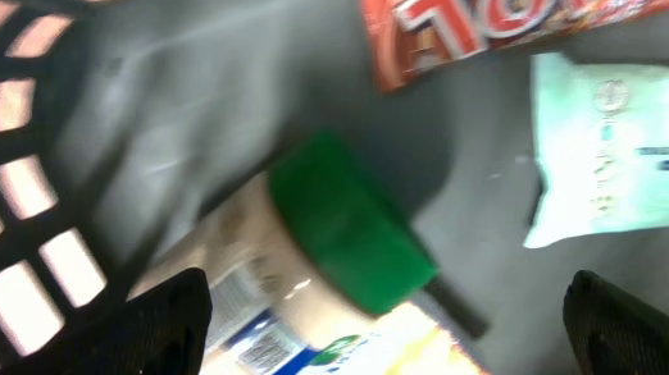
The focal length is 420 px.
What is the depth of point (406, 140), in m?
0.180
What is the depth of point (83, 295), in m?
0.146
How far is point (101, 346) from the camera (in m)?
0.063
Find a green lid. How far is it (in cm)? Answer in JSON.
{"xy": [346, 225], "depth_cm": 11.9}
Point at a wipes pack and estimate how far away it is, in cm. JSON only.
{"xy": [661, 138], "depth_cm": 17.5}
